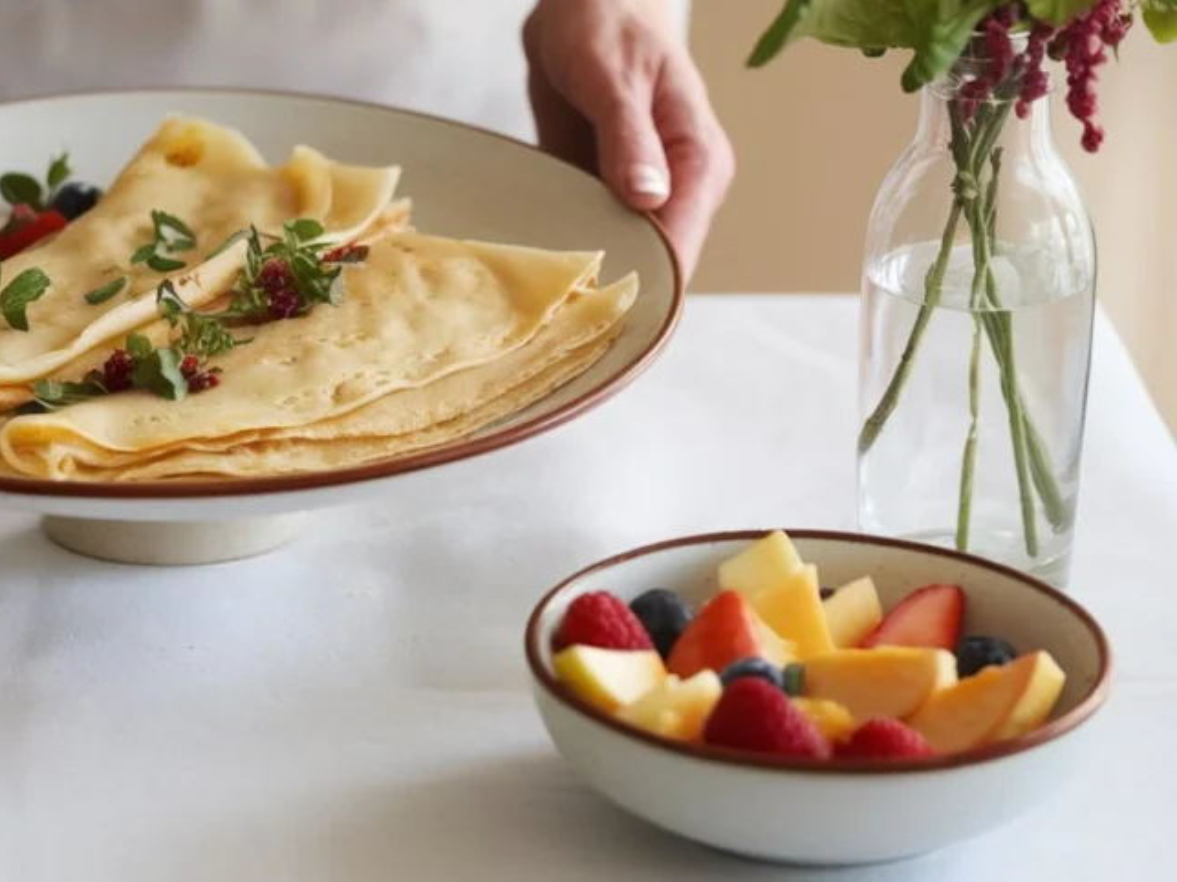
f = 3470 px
[INFO] nearer to lens (the small white bowl at (x=826, y=789) / the glass bottle vase): the small white bowl
[INFO] sensor-to-folded crepe at (x=339, y=376) distance: 1102 mm
[INFO] the glass bottle vase aperture needed: 69 mm
[INFO] object length the small white bowl at (x=826, y=789): 145 mm
[INFO] the glass bottle vase end-to-end length: 149 mm
